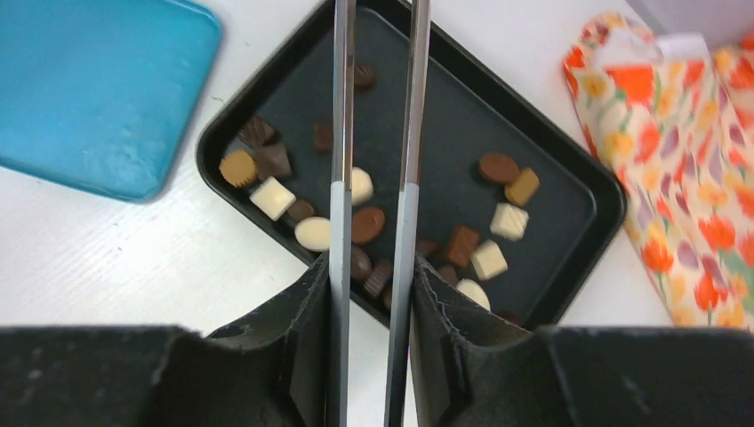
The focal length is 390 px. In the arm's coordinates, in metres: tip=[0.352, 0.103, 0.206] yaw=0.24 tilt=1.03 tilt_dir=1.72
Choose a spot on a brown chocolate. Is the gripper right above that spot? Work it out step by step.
Brown chocolate: pixel (270, 156)
Going straight down, the gripper lands at: (341, 262)
Error right in the image ≈ -0.062 m
Error up in the image ≈ 0.089 m
Image right, in the arm's axes = (cos(yaw), sin(yaw)) = (cos(0.24), sin(0.24)) = (0.971, 0.238)
Image up, in the arm's axes = (-sin(yaw), cos(yaw)) = (-0.238, 0.971)
Move = error right · image right + error up · image up = -0.062 · (0.971, 0.238) + 0.089 · (-0.238, 0.971) = (-0.081, 0.072) m
Goal = tip + move = (0.352, 0.103) + (-0.081, 0.072) = (0.271, 0.175) m
Distance to move = √((-0.081)² + 0.072²) = 0.108 m
Lined up (within 0.02 m)? 0.108 ≥ 0.02, so no
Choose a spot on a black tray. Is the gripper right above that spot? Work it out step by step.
Black tray: pixel (480, 119)
Going straight down, the gripper lands at: (341, 262)
Error right in the image ≈ 0.133 m
Error up in the image ≈ 0.137 m
Image right, in the arm's axes = (cos(yaw), sin(yaw)) = (cos(0.24), sin(0.24)) = (0.971, 0.238)
Image up, in the arm's axes = (-sin(yaw), cos(yaw)) = (-0.238, 0.971)
Move = error right · image right + error up · image up = 0.133 · (0.971, 0.238) + 0.137 · (-0.238, 0.971) = (0.097, 0.165) m
Goal = tip + move = (0.352, 0.103) + (0.097, 0.165) = (0.449, 0.268) m
Distance to move = √(0.097² + 0.165²) = 0.191 m
Lined up (within 0.02 m)? 0.191 ≥ 0.02, so no
